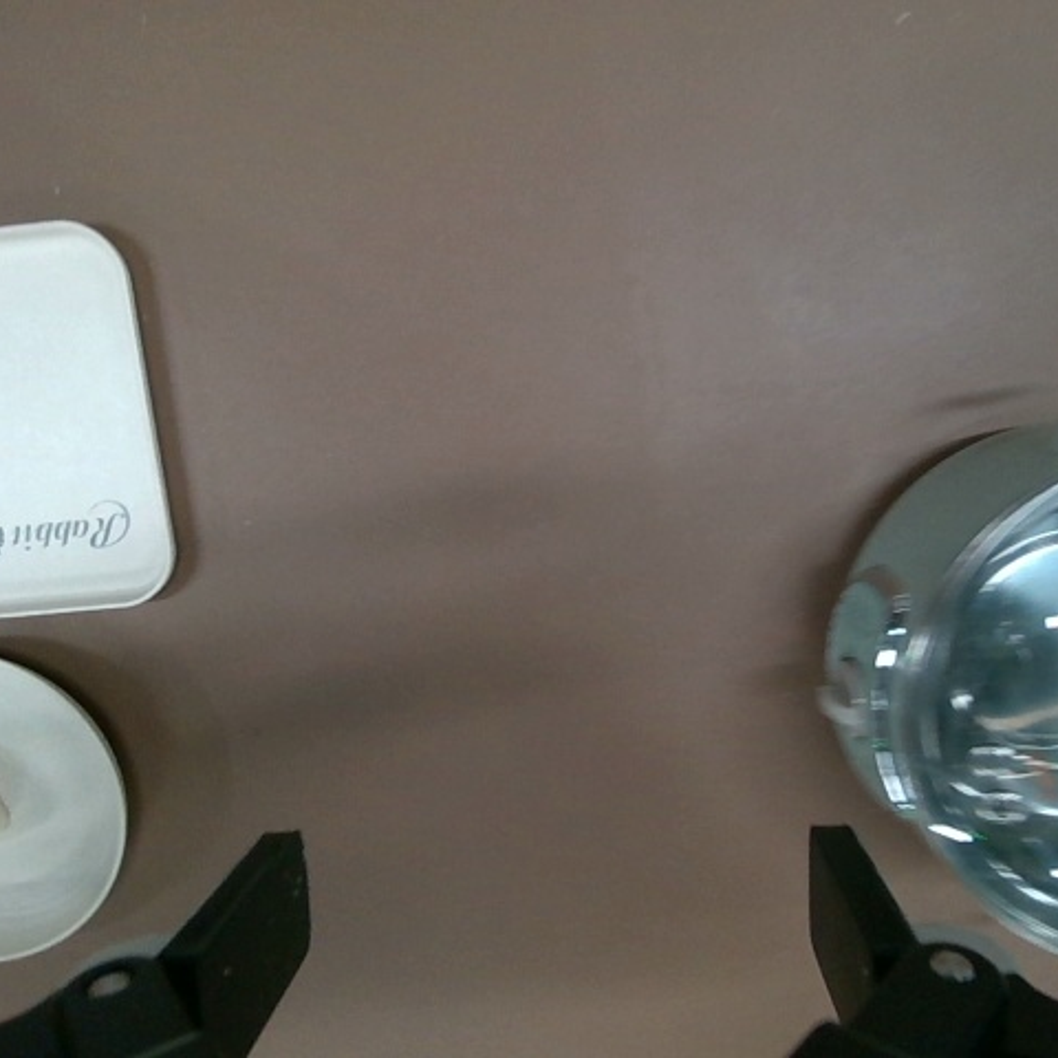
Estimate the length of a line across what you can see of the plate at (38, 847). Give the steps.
Actual size ≈ 18.4 cm
Edges: (16, 666), (16, 957)
Size in the image = 957 − 666 = 291 px
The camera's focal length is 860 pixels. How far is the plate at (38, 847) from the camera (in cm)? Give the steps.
Depth = focal length × actual size ÷ size in the image = 860 × 18.4 ÷ 291 = 54.4 cm
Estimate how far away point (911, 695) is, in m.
0.377
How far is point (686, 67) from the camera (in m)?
0.455
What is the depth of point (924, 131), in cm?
45.7
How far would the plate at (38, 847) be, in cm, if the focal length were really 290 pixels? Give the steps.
Depth = focal length × actual size ÷ size in the image = 290 × 18.4 ÷ 291 = 18.3 cm
